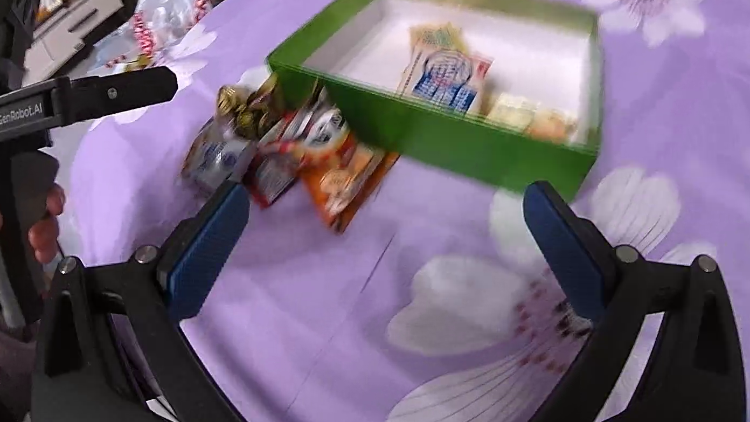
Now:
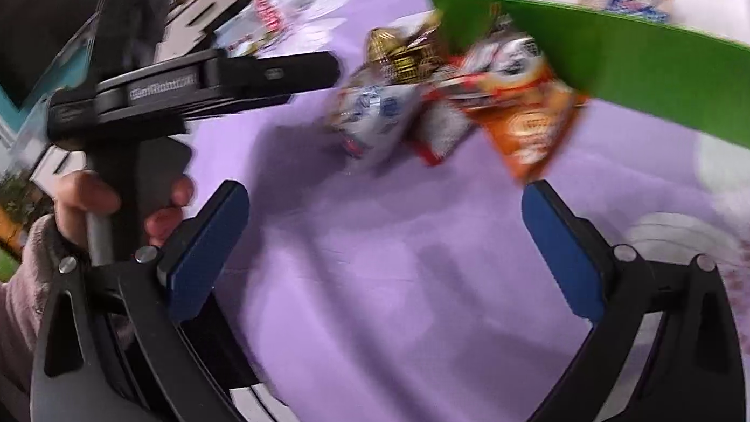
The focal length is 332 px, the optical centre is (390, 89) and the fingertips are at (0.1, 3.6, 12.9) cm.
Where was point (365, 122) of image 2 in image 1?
[210, 172]
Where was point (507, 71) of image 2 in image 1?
[317, 140]
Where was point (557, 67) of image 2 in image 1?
[366, 134]
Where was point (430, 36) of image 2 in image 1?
[267, 96]
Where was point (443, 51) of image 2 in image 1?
[279, 109]
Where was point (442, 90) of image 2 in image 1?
[264, 152]
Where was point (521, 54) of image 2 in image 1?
[328, 128]
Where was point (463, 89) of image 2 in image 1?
[280, 153]
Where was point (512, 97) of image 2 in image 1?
[320, 162]
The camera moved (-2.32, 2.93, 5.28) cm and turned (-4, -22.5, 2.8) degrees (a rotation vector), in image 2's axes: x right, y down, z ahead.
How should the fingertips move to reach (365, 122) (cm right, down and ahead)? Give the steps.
Same point in image 1: (210, 172)
Lens distortion: too large to triangulate
Depth: about 20.1 cm
Right of the camera = (x - centre x) * depth / focal length = (365 - 390) * 20.1 / 332 = -1.5 cm
Down from the camera = (y - centre y) * depth / focal length = (122 - 89) * 20.1 / 332 = 2.0 cm
From the fingertips = (right, down, depth) - fingertips = (-1.5, 2.0, 20.1) - (0.1, 3.6, 12.9) = (-1.6, -1.6, 7.2) cm
Would the fingertips close on that exact spot? no
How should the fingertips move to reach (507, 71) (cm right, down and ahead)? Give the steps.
Same point in image 1: (317, 140)
Lens distortion: too large to triangulate
Depth: about 16.8 cm
Right of the camera: about 6.2 cm
Down from the camera: about -0.9 cm
From the fingertips = (right, down, depth) - fingertips = (6.2, -0.9, 16.8) - (0.1, 3.6, 12.9) = (6.1, -4.5, 3.9) cm
Would the fingertips close on that exact spot? no
